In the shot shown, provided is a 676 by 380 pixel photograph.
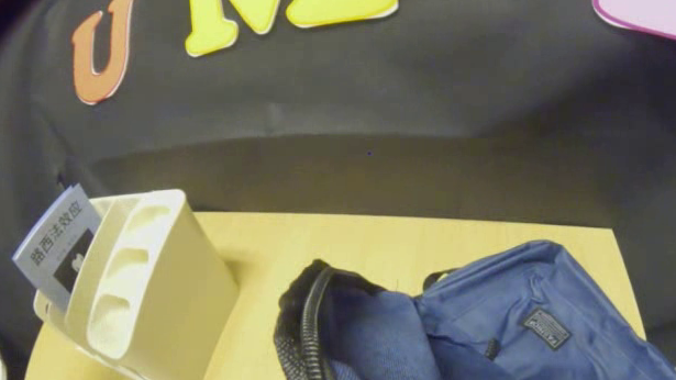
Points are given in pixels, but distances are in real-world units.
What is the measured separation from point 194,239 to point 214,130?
8.48 inches

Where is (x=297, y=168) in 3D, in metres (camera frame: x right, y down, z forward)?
(-0.063, -0.040, 0.561)

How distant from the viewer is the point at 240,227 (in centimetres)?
65.8

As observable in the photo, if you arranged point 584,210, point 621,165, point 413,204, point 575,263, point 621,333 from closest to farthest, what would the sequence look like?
point 621,333 < point 575,263 < point 621,165 < point 584,210 < point 413,204

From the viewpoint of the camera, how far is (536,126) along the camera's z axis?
37.9 centimetres

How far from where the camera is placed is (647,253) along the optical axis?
0.38 meters

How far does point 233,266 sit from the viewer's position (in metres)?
0.57

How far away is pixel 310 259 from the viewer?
0.54 m

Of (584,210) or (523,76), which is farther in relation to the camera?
(584,210)

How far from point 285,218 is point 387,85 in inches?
13.20

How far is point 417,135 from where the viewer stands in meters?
0.45

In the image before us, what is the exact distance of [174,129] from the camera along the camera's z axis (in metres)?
0.60

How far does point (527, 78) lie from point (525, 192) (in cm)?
19.5

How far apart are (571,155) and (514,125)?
8.6 cm

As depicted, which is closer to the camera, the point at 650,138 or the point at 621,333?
the point at 621,333

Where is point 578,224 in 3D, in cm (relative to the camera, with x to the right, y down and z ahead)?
(35.7, 4.1, 45.6)

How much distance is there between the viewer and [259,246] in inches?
23.58
